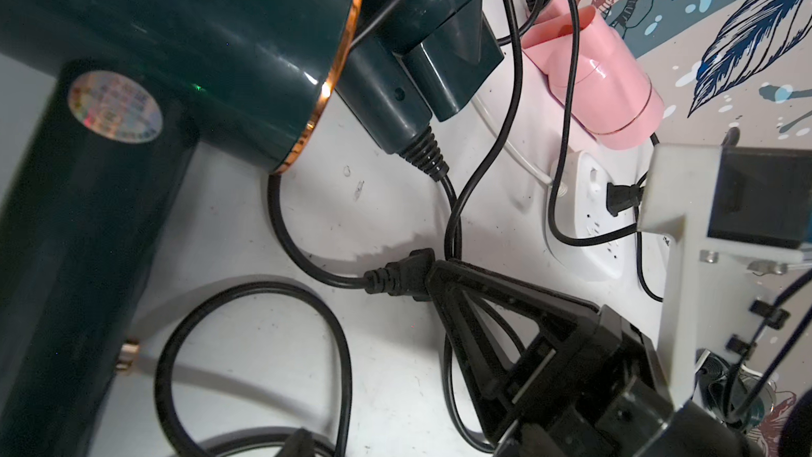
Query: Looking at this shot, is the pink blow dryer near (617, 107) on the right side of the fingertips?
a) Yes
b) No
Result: a
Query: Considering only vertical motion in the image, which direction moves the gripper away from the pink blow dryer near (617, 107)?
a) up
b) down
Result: b
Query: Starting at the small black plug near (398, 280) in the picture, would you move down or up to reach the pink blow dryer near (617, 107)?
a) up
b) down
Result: a
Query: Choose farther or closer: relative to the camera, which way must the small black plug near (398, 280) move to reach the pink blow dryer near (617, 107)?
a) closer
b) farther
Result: b
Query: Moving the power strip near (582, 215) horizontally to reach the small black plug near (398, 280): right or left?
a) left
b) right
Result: a
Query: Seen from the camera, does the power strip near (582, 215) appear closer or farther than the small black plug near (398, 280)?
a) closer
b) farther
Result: b
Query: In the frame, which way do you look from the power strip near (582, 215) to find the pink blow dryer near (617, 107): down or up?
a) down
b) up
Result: b
